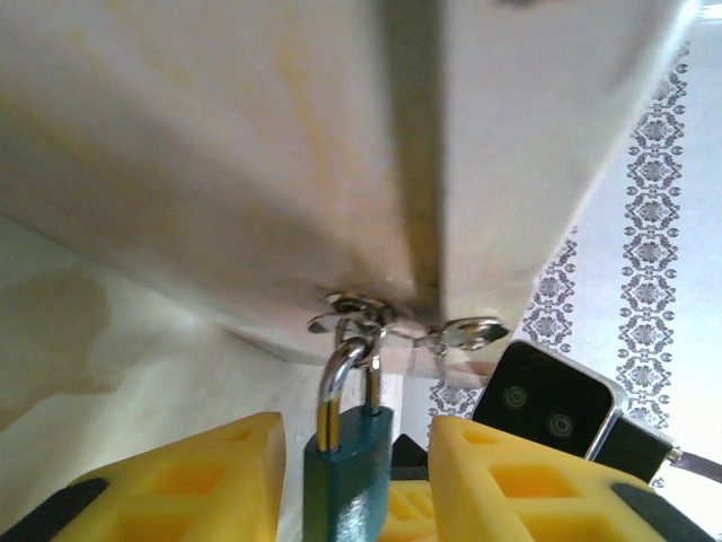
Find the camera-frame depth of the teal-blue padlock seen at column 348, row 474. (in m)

Roughly 0.081 metres from the viewpoint.

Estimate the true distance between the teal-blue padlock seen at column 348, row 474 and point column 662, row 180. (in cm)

Straight line: 74.1 centimetres.

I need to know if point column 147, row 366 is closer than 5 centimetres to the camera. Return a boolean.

False

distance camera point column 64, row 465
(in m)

Looks like 0.088 metres.

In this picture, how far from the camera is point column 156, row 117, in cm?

Looks like 5.0 centimetres.

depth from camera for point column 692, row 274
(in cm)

Roughly 62.7 centimetres from the viewpoint.

